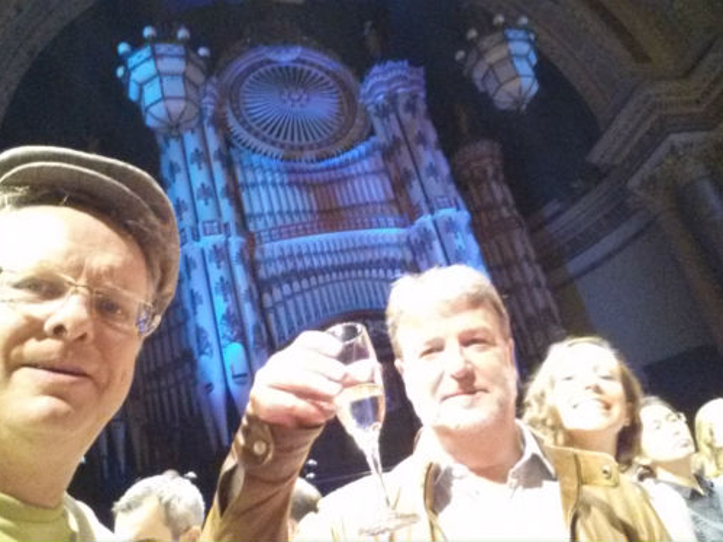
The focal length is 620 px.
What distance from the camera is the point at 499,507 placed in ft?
4.89

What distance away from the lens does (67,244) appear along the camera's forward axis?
42.5 inches

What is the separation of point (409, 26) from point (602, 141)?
15.6 ft

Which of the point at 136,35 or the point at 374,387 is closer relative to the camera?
the point at 374,387

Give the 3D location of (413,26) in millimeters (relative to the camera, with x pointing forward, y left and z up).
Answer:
(11674, -983, 4622)

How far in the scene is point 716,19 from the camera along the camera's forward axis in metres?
7.76

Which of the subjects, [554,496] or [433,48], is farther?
[433,48]

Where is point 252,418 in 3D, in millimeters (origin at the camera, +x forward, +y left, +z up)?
(1007, 179, -242)

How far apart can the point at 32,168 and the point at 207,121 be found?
29.2 ft

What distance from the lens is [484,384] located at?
58.6 inches

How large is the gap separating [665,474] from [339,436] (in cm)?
621

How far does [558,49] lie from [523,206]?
3517 millimetres

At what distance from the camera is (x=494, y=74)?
23.3 feet

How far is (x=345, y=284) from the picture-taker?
30.6ft

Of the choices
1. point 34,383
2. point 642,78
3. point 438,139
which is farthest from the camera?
point 438,139

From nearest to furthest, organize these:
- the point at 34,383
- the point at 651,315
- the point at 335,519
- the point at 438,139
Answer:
the point at 34,383 → the point at 335,519 → the point at 651,315 → the point at 438,139

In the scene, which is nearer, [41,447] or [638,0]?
[41,447]

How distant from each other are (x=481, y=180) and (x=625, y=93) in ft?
11.1

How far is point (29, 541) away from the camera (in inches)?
37.6

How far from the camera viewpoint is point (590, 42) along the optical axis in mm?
8456

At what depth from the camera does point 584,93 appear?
8.86 m

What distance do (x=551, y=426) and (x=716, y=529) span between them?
776 millimetres

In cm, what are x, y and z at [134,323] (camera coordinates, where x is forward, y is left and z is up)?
(113, 42, -10)
